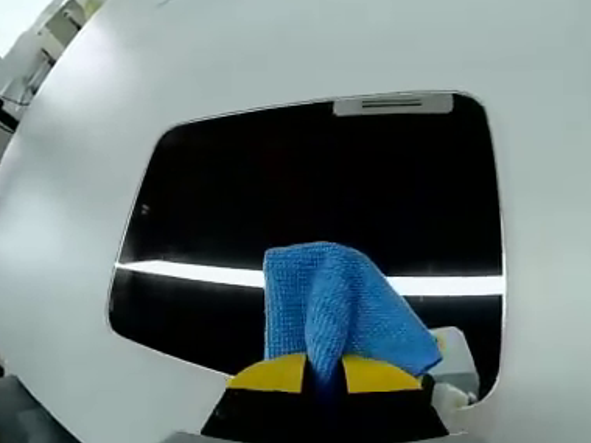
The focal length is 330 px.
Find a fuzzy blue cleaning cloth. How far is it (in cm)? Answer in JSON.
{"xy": [335, 306], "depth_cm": 10.6}
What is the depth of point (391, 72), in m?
0.188
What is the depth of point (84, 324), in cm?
19.2
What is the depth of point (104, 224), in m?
0.223
